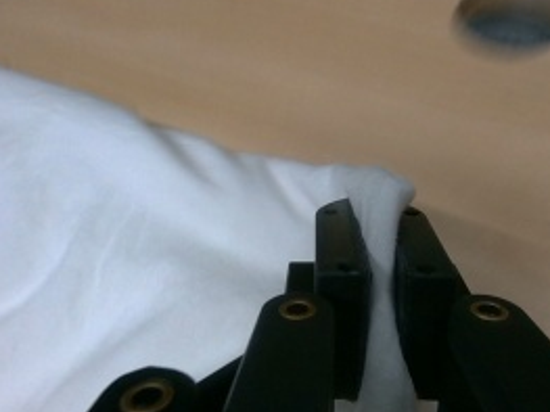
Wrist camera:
[INFO] lens-to-cloth at <377, 206> distance: 9.8 centimetres
[INFO] point <176, 279> depth (from camera): 14.0 centimetres
[INFO] camera range to point <9, 327>: 16.1 centimetres
